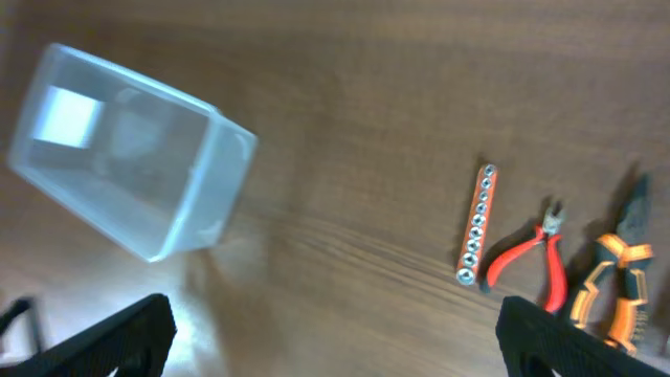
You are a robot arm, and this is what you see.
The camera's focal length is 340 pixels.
Estimate depth: the point at (642, 68). Say it as you would aloud.
=> thirty-two centimetres
The point at (475, 189): less than 57 centimetres from camera? (Y/N)
=> Y
Checking: how far is the point at (334, 298) from my camera right now? Say it as you would aloud.
=> forty centimetres
Is it the case that the point at (263, 330) is closer to the camera than the point at (511, 334)? (Y/N)
=> N
In the actual world, the point at (409, 334) is how far from the point at (642, 68)? Say it as you would aloud.
=> thirty-four centimetres
From where the camera stands, is the point at (409, 334) or the point at (25, 183) closer?
=> the point at (409, 334)
Q: distance between the point at (511, 334) and the point at (334, 298)? Say it as you would aloud.
=> thirty-three centimetres
